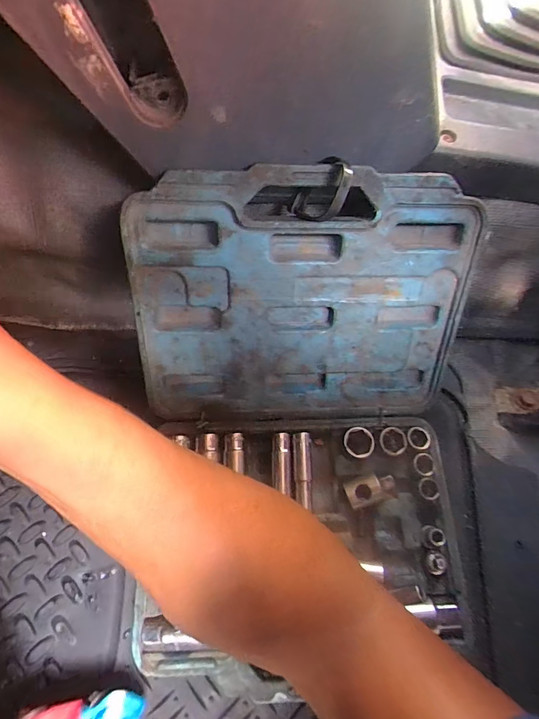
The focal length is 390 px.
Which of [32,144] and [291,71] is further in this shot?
[32,144]

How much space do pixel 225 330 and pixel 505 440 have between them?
0.282 m

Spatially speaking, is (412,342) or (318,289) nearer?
(318,289)

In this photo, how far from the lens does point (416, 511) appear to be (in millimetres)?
321

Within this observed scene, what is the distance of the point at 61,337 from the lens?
1.302ft

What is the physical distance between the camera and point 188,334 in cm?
30.1

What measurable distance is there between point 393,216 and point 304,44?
4.47 inches

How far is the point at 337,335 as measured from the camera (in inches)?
12.05

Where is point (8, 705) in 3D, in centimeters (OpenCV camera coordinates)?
(-19.0, 25.2, 28.8)

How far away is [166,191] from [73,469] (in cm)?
17.6

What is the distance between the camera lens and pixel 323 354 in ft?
1.034

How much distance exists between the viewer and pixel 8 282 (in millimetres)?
345

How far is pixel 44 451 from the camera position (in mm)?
138

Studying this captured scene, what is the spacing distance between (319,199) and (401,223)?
5.9 cm

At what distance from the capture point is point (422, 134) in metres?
0.249

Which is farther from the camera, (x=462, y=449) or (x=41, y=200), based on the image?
(x=462, y=449)

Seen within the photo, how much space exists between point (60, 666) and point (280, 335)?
0.303 meters

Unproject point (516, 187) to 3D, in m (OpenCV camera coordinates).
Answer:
(0.182, -0.127, 0.290)

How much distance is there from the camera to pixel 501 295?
14.64 inches

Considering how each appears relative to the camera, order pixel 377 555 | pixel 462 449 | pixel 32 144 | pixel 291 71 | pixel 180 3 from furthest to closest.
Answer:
1. pixel 462 449
2. pixel 377 555
3. pixel 32 144
4. pixel 291 71
5. pixel 180 3

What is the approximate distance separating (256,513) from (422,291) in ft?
0.661

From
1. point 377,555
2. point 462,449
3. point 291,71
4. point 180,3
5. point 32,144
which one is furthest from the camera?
point 462,449

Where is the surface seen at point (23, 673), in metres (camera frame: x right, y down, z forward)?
(-0.185, 0.236, 0.296)
